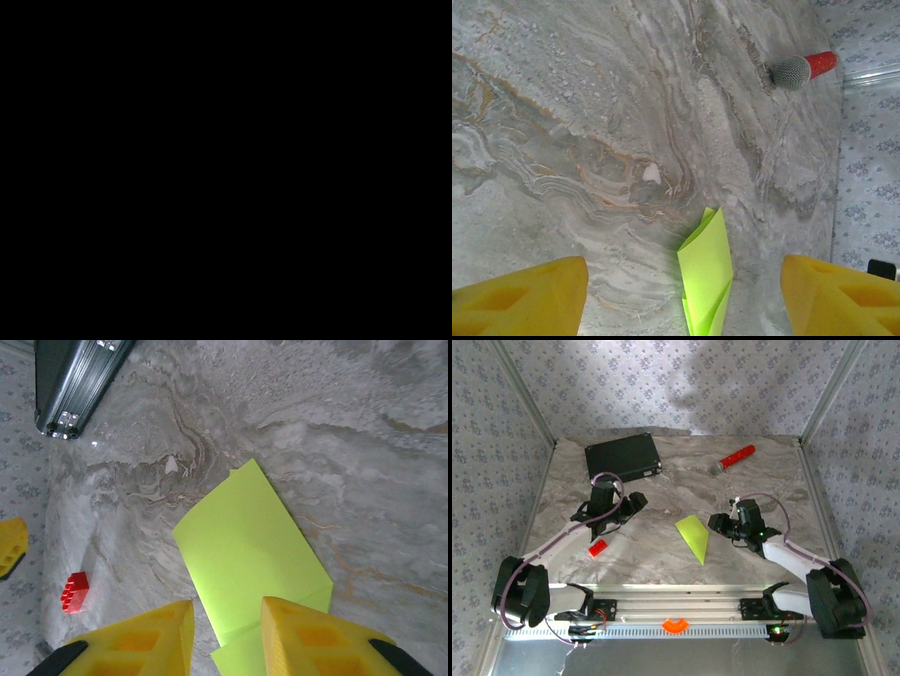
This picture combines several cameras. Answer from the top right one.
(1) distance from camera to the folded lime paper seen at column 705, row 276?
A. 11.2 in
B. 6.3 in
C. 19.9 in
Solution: A
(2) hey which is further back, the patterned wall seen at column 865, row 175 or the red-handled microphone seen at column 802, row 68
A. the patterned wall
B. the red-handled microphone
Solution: A
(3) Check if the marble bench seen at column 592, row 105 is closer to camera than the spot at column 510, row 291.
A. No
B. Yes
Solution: A
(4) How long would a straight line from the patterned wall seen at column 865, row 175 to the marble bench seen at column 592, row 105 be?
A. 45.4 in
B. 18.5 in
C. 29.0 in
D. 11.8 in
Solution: C
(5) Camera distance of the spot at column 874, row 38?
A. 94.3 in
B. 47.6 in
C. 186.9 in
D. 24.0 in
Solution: D
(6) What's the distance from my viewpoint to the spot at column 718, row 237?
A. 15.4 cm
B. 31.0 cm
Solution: B
